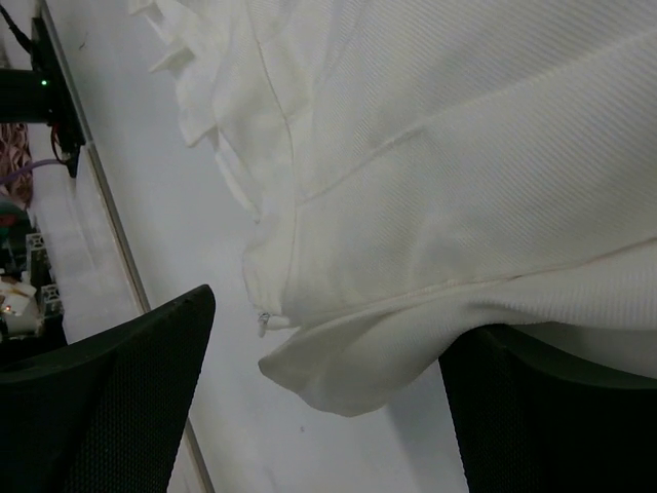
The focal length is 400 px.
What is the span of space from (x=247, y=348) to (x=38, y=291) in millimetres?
908

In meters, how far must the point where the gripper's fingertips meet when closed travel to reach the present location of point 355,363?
0.036

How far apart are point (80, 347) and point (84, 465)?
25 mm

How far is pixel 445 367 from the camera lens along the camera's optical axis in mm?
131

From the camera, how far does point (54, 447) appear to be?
6.7 centimetres

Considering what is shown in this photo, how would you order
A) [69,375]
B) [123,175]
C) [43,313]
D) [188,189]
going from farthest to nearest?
[43,313] → [123,175] → [188,189] → [69,375]

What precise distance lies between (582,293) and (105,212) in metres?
0.472

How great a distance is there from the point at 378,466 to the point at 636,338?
0.455ft

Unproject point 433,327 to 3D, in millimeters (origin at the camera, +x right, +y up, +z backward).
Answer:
(25, -22, -104)

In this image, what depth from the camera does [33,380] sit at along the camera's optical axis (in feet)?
0.212

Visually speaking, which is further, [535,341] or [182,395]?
[182,395]

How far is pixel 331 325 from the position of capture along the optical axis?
0.404ft

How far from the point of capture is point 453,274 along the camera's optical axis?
0.102 metres

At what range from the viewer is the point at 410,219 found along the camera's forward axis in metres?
0.108

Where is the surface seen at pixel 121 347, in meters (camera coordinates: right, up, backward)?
(-0.048, -0.023, -0.088)

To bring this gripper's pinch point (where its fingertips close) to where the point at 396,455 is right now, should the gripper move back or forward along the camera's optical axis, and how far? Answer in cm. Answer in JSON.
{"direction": "forward", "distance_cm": 3.3}

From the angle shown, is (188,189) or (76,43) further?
(76,43)

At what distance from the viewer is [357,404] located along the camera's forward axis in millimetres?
130

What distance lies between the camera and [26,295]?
830mm

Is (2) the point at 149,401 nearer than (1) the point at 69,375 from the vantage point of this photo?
No

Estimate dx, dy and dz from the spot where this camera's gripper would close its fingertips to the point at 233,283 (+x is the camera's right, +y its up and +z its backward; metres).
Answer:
(-0.062, -0.007, -0.115)

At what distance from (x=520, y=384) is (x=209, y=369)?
11.35 inches

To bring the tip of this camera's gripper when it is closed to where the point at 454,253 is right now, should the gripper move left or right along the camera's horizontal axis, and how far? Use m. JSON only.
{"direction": "right", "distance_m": 0.035}

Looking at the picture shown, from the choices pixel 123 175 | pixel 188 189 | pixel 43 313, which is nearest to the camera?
pixel 188 189

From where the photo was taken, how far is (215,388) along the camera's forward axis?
32.1 cm

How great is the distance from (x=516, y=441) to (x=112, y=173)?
44.5 cm

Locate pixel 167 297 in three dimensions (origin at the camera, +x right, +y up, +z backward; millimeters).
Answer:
(-152, -48, -360)
